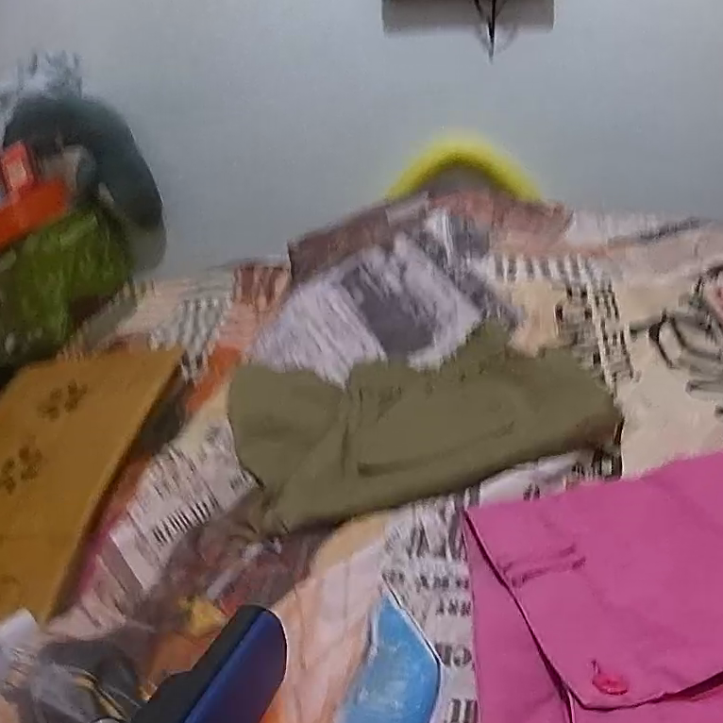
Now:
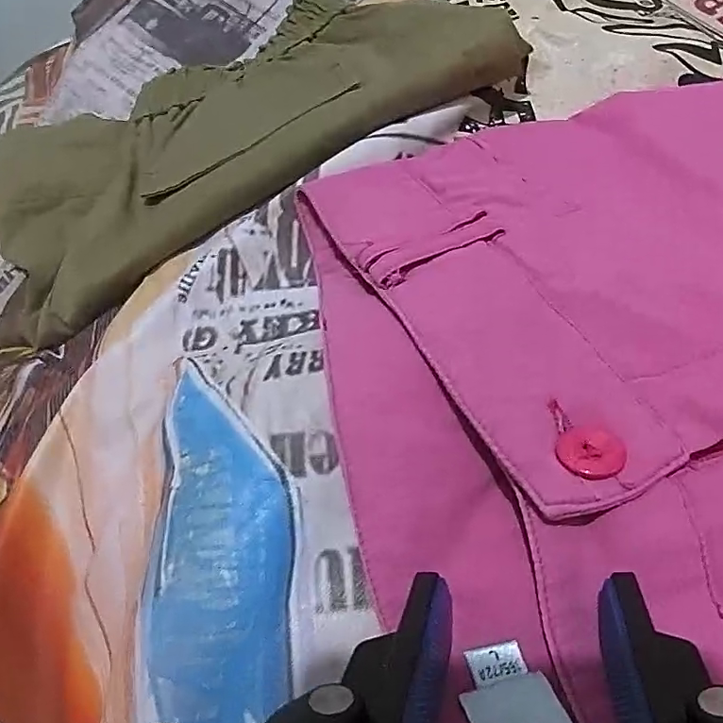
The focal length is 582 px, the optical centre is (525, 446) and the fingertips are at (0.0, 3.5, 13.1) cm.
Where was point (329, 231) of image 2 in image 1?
[481, 543]
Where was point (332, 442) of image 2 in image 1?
[468, 652]
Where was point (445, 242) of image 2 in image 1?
[549, 563]
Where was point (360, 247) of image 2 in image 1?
[499, 556]
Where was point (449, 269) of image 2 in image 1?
[549, 581]
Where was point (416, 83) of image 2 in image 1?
[548, 438]
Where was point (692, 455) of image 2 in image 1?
[665, 694]
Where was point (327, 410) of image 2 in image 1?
[469, 637]
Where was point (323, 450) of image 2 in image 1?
[461, 655]
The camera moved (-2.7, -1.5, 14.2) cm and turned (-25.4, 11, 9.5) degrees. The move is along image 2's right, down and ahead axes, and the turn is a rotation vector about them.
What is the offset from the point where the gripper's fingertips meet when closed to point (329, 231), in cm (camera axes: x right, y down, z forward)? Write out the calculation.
Same point in image 1: (481, 543)
Lens distortion: too large to triangulate
Depth ~ 17.9 cm
Right of the camera ~ -6.6 cm
Down from the camera ~ -7.3 cm
From the fingertips = (right, down, depth) - fingertips = (-6.6, -7.3, 17.9) - (0.0, 3.5, 13.1) = (-6.6, -10.8, 4.8) cm
If I closed now, would that point be between the fingertips? no
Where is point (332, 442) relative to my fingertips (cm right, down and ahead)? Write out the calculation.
Same point in image 1: (468, 652)
Lens distortion: too large to triangulate
Depth ~ 14.6 cm
Right of the camera ~ -5.0 cm
Down from the camera ~ -0.1 cm
From the fingertips = (right, down, depth) - fingertips = (-5.0, -0.1, 14.6) - (0.0, 3.5, 13.1) = (-5.0, -3.6, 1.5) cm
If I closed now, would that point be between the fingertips? no
